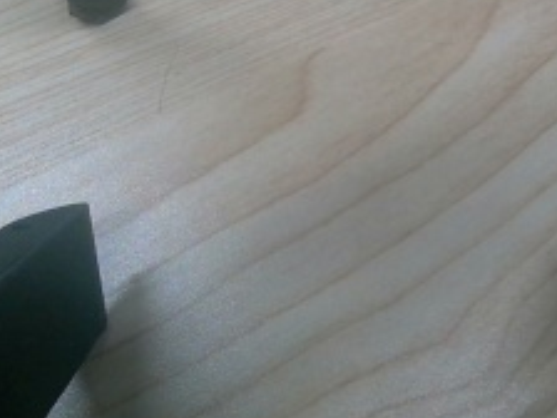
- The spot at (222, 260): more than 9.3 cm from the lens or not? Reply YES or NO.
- NO
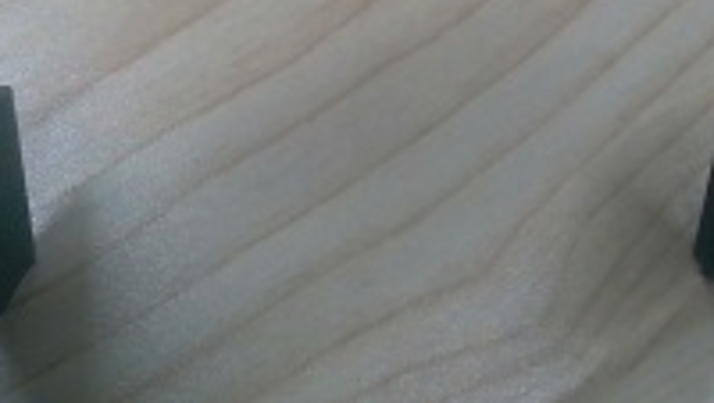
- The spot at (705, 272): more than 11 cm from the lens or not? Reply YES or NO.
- NO
